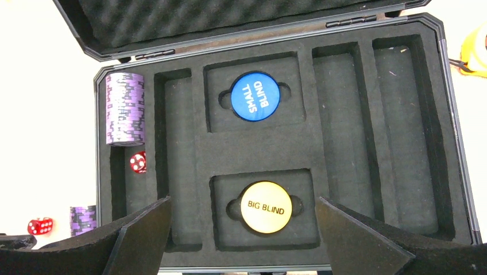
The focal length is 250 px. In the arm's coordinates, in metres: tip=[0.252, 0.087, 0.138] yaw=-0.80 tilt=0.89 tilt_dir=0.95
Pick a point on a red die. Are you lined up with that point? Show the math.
Red die: pixel (39, 226)
Spot straight below the gripper: (265, 191)
Offset right in the image ≈ -0.281 m
Offset up in the image ≈ -0.045 m
Image right, in the arm's axes = (cos(yaw), sin(yaw)) = (cos(-0.80), sin(-0.80)) = (0.697, -0.717)
Image up, in the arm's axes = (-sin(yaw), cos(yaw)) = (0.717, 0.697)
Move = offset right × image right + offset up × image up = -0.281 × (0.697, -0.717) + (-0.045) × (0.717, 0.697) = (-0.228, 0.170) m
Goal = tip + move = (0.252, 0.087) + (-0.228, 0.170) = (0.024, 0.257) m
Distance to move = √((-0.228)² + 0.170²) = 0.284 m
Lined up (within 0.02 m)? 0.284 ≥ 0.02, so no
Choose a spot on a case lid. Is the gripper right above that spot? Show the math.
Case lid: pixel (120, 28)
Spot straight below the gripper: (265, 191)
Offset right in the image ≈ -0.140 m
Offset up in the image ≈ 0.164 m
Image right, in the arm's axes = (cos(yaw), sin(yaw)) = (cos(-0.80), sin(-0.80)) = (0.697, -0.717)
Image up, in the arm's axes = (-sin(yaw), cos(yaw)) = (0.717, 0.697)
Move = offset right × image right + offset up × image up = -0.140 × (0.697, -0.717) + 0.164 × (0.717, 0.697) = (0.020, 0.215) m
Goal = tip + move = (0.252, 0.087) + (0.020, 0.215) = (0.272, 0.302) m
Distance to move = √(0.020² + 0.215²) = 0.216 m
Lined up (within 0.02 m)? 0.216 ≥ 0.02, so no
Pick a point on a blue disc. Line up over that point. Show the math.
Blue disc: pixel (256, 94)
Spot straight below the gripper: (265, 191)
Offset right in the image ≈ -0.007 m
Offset up in the image ≈ 0.095 m
Image right, in the arm's axes = (cos(yaw), sin(yaw)) = (cos(-0.80), sin(-0.80)) = (0.697, -0.717)
Image up, in the arm's axes = (-sin(yaw), cos(yaw)) = (0.717, 0.697)
Move = offset right × image right + offset up × image up = -0.007 × (0.697, -0.717) + 0.095 × (0.717, 0.697) = (0.063, 0.071) m
Goal = tip + move = (0.252, 0.087) + (0.063, 0.071) = (0.315, 0.158) m
Distance to move = √(0.063² + 0.071²) = 0.095 m
Lined up before moving (within 0.02 m)? 0.095 ≥ 0.02, so no
